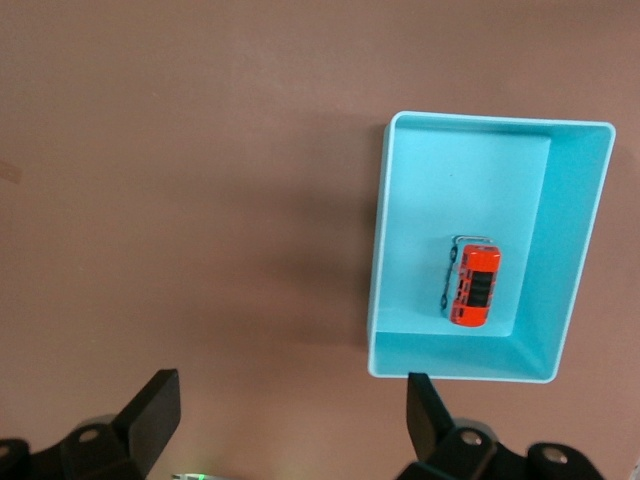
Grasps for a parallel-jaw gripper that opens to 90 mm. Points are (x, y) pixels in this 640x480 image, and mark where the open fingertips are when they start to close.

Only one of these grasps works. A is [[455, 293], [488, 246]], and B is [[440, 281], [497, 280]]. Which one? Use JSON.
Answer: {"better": "B", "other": "too_narrow"}

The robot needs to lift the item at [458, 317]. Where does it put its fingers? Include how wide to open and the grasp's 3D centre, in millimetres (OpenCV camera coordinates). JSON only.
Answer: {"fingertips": [[437, 279], [501, 282]], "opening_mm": 89, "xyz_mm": [203, 54, 532]}

